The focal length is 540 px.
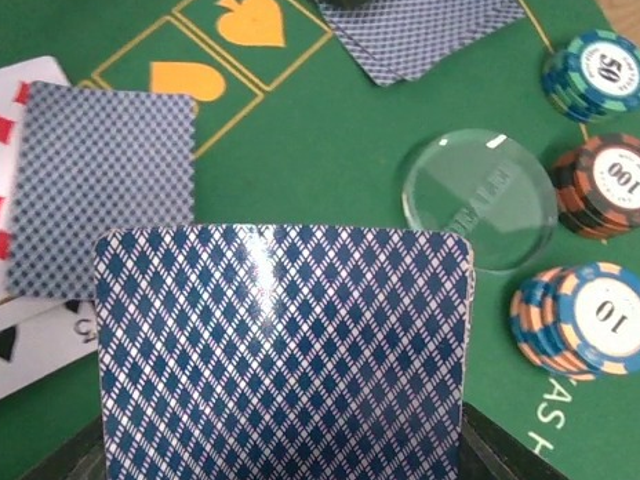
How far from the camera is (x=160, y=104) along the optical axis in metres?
0.211

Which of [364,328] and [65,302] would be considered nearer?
[364,328]

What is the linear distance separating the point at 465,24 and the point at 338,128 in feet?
0.261

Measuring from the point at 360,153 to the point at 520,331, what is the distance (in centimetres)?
9.2

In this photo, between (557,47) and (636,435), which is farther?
(557,47)

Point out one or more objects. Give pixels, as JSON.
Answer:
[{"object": "clear disc", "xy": [480, 178]}]

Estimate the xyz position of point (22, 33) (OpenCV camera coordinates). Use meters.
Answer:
(-0.121, -0.084, 0.212)

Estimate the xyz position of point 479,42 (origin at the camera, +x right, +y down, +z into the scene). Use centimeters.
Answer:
(7.2, -9.0, 25.0)

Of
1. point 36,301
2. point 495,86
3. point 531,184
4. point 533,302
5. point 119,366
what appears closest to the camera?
point 119,366

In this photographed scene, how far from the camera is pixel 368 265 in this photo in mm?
78

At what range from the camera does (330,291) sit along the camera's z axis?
3.07 inches

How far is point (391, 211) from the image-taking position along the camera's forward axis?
8.55 inches

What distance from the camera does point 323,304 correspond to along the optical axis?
78 millimetres

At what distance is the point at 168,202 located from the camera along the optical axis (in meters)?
0.197

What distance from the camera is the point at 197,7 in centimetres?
23.0

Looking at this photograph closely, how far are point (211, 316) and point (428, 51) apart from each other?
0.196 m

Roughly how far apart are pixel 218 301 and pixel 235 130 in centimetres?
15.1

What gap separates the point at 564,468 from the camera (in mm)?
199
